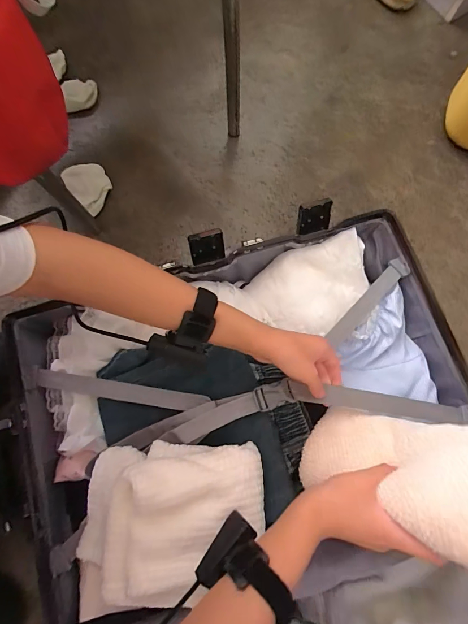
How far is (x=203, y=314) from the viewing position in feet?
1.13

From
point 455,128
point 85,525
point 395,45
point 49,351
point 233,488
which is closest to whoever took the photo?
point 233,488

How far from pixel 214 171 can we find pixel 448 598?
30.10 inches

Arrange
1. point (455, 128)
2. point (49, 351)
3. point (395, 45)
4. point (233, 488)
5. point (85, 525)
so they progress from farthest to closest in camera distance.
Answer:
1. point (395, 45)
2. point (455, 128)
3. point (49, 351)
4. point (85, 525)
5. point (233, 488)

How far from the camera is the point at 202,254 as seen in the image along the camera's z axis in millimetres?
492

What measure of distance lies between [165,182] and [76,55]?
0.35 meters

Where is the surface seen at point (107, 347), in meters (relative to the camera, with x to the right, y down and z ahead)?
(-0.191, 0.054, 0.503)

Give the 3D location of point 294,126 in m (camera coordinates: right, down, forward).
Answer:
(0.128, -0.392, 0.704)

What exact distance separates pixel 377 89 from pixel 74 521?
3.257ft

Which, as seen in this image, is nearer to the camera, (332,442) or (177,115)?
(332,442)

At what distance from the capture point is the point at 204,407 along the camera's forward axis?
44.1 cm

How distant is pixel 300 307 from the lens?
20.08 inches

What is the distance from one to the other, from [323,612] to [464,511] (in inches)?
10.78

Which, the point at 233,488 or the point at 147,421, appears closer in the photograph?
the point at 233,488

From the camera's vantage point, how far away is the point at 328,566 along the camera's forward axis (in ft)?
1.30

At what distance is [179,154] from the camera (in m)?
0.68

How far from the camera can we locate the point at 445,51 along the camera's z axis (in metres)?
0.76

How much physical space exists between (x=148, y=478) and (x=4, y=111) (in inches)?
16.22

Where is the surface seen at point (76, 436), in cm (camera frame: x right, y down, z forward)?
(-21.9, 17.4, 46.3)

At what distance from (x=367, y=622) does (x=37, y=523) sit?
42.0 centimetres

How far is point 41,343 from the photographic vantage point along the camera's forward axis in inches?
20.07

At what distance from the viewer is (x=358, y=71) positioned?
0.73 metres

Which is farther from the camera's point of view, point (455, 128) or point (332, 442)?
point (455, 128)
